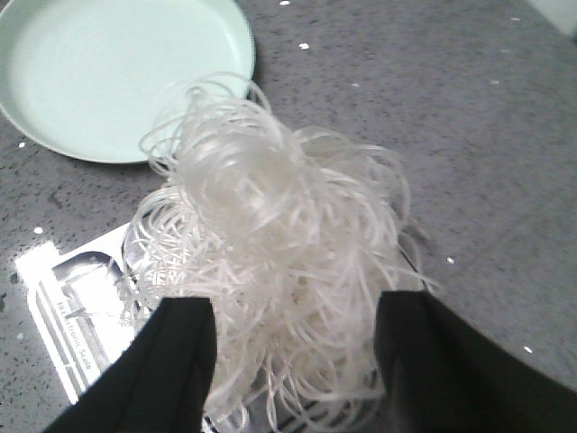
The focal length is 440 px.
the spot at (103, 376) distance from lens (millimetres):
79
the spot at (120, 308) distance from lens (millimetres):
269
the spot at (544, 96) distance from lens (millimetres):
376
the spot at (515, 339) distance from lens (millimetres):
298
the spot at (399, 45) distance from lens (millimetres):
378
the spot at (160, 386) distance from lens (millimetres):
77
